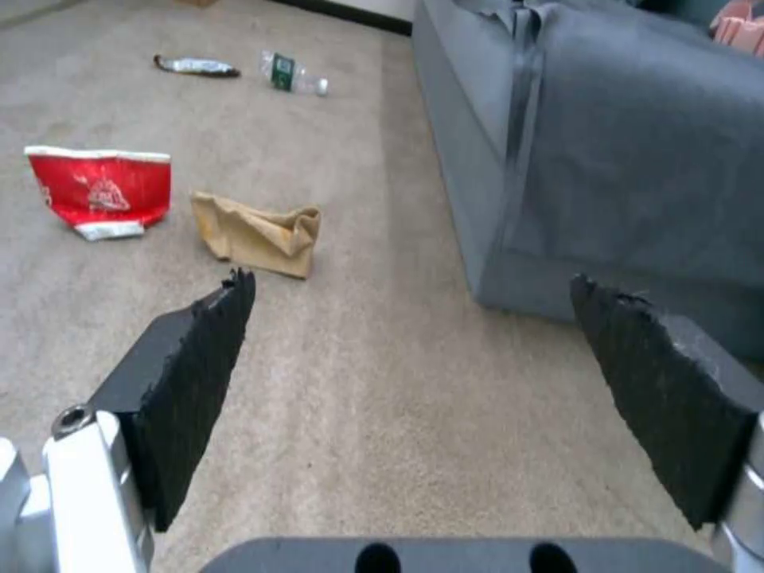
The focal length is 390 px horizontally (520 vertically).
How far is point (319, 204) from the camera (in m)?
0.71
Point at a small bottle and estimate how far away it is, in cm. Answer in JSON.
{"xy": [290, 72], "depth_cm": 102.9}
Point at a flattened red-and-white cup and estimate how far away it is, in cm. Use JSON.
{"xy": [99, 192], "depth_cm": 53.6}
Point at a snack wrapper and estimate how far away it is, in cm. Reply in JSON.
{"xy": [196, 65], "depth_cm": 100.8}
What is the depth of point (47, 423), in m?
0.37
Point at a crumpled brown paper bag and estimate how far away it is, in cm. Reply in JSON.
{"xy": [258, 235], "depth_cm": 55.6}
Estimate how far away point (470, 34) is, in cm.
64.5
